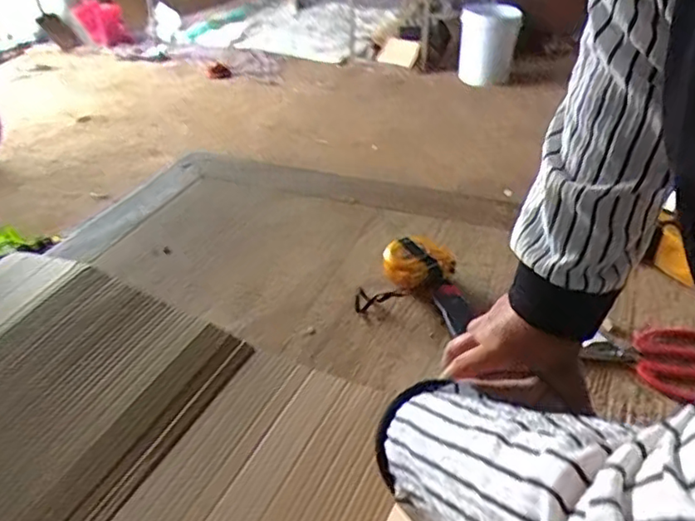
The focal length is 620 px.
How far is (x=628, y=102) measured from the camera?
1.317ft

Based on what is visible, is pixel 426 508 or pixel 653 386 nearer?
pixel 426 508

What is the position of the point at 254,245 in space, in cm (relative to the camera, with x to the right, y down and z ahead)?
(-13.7, -2.3, 90.9)

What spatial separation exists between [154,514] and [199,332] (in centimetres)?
23.1

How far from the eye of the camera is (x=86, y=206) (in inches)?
94.13

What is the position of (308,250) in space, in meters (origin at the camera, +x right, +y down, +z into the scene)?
(-0.057, -0.015, 0.900)

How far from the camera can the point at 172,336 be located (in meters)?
0.719

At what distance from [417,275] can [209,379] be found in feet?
0.960

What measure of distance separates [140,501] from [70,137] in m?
2.053

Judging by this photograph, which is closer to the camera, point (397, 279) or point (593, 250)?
point (593, 250)

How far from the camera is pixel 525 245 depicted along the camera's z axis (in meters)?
0.496

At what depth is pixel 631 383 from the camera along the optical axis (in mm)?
665

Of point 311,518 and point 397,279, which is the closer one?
point 311,518

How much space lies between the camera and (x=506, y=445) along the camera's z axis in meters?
0.307

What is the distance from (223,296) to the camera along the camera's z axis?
813 millimetres

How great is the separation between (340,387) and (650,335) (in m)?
0.358

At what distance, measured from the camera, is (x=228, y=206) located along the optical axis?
0.982 meters

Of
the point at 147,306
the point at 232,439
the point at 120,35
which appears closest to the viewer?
the point at 232,439

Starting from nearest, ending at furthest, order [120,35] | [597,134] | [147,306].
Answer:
1. [597,134]
2. [147,306]
3. [120,35]

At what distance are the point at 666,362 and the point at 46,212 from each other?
2.107 meters

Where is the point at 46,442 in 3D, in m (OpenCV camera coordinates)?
(-0.287, 0.174, 0.591)

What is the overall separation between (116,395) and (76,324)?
0.112m

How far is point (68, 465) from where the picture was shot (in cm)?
57.7
